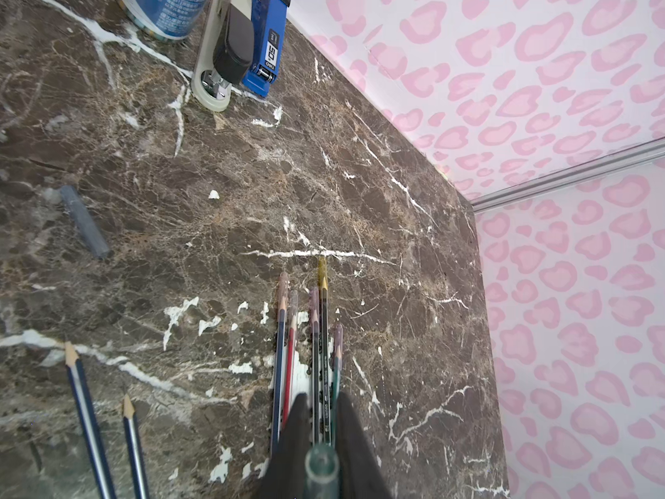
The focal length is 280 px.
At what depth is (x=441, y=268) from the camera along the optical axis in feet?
1.953

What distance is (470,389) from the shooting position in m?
0.580

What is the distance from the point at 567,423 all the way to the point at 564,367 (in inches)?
4.32

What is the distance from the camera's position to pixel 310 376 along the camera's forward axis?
300 millimetres

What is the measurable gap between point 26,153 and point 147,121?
0.274 feet

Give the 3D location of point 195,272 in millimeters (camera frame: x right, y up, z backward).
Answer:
(-117, -18, -233)

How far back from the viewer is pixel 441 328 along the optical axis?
54.1 cm

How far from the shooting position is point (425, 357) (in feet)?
1.572

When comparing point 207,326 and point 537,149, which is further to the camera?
point 537,149

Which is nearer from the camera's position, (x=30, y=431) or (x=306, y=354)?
(x=30, y=431)

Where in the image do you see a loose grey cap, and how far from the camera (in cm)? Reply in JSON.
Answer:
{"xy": [84, 220], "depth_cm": 18.2}

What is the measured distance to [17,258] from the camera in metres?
0.160

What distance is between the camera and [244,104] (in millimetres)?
307

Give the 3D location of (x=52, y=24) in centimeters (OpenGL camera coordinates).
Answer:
(-20.5, 15.4, -19.4)

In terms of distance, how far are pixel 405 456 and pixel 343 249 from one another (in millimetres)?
279

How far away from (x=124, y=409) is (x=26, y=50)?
0.781 feet

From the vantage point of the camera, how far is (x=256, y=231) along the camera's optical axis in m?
0.285
